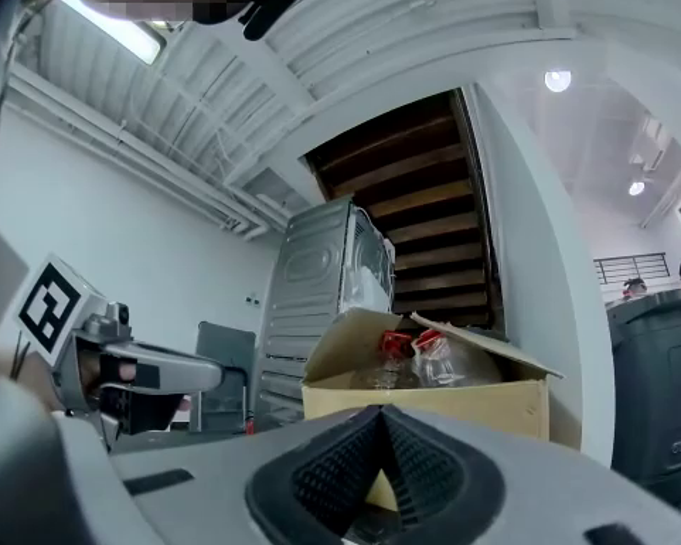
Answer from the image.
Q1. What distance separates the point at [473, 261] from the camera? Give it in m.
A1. 1.71

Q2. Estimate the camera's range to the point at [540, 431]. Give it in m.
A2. 0.17

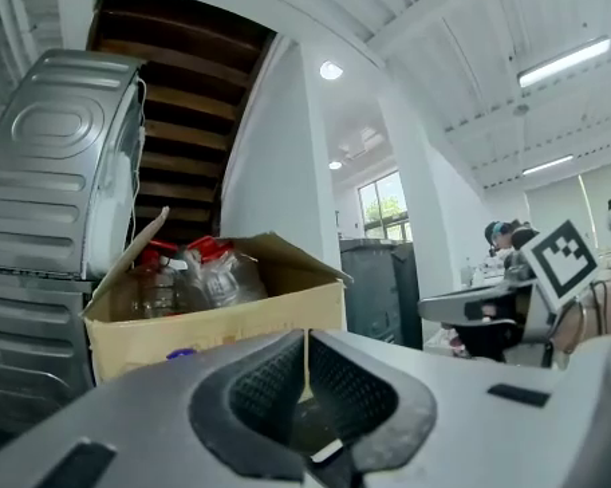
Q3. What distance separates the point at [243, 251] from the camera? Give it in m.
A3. 0.66

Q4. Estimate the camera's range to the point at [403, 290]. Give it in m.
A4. 1.37

